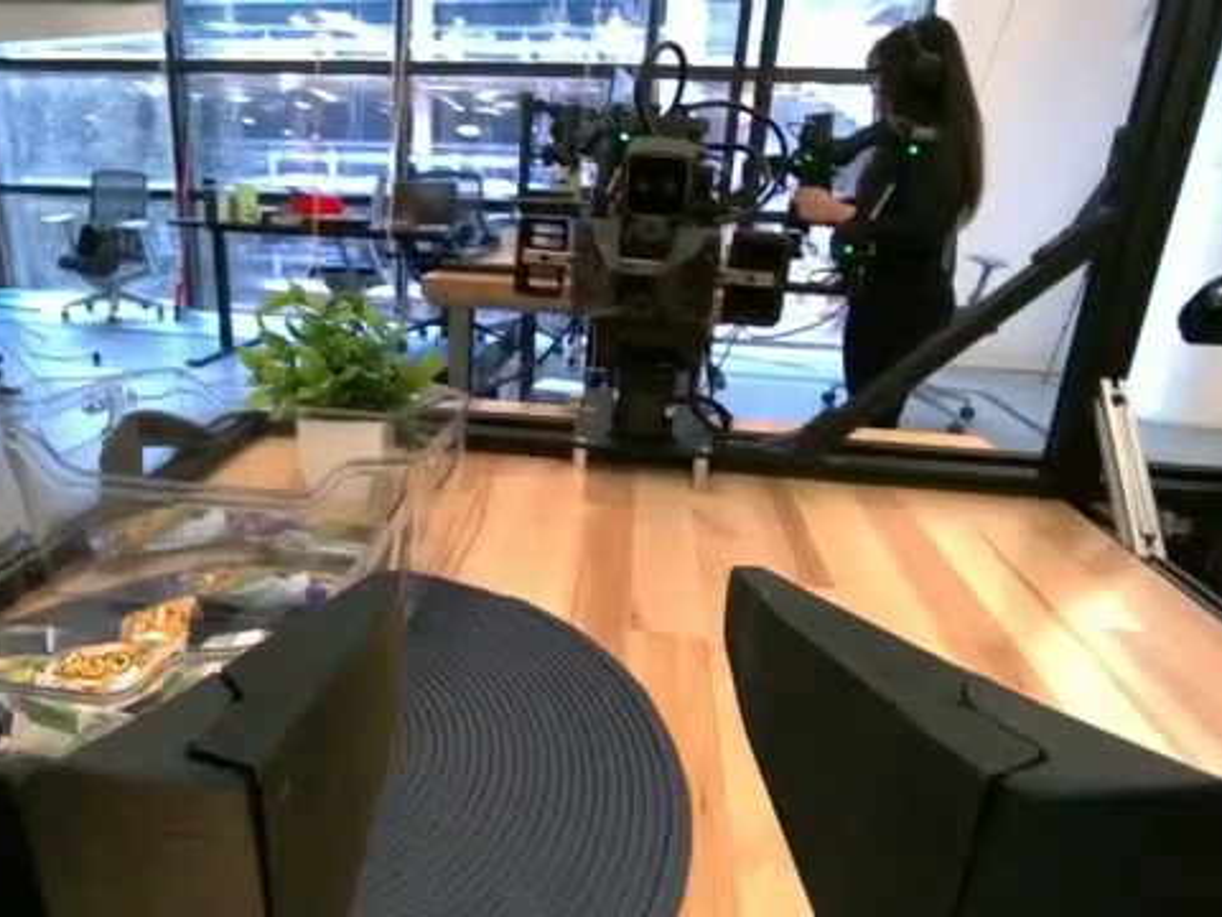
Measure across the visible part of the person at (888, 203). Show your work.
Real size ≈ 41.1 cm
Opposite edges: (800, 181), (968, 223)
Size in the image = √((968 - 800)² + (223 - 181)²) = 173 px
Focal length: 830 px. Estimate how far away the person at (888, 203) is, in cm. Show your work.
Distance from the camera = focal length · real size / size in the image = 830 · 41.1 / 173 = 197.2 cm
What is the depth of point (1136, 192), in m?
0.619
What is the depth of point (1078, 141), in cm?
360.0
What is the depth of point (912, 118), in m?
1.914
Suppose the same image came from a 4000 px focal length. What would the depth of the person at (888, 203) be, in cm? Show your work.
Distance from the camera = focal length · real size / size in the image = 4000 · 41.1 / 173 = 950.3 cm
